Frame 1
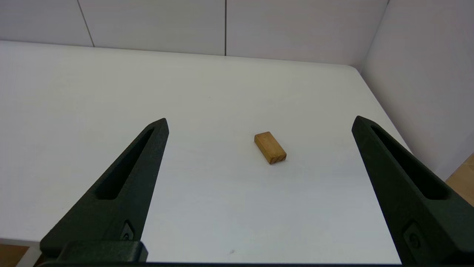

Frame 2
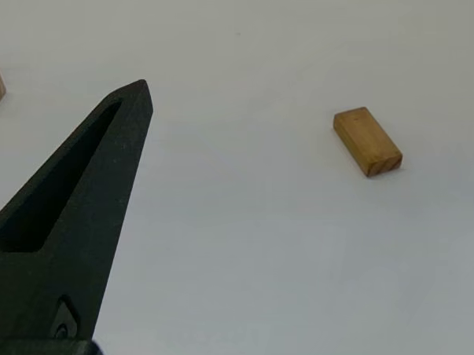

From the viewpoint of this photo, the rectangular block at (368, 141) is 36.8 centimeters away.
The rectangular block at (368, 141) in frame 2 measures 3.1 centimeters across.
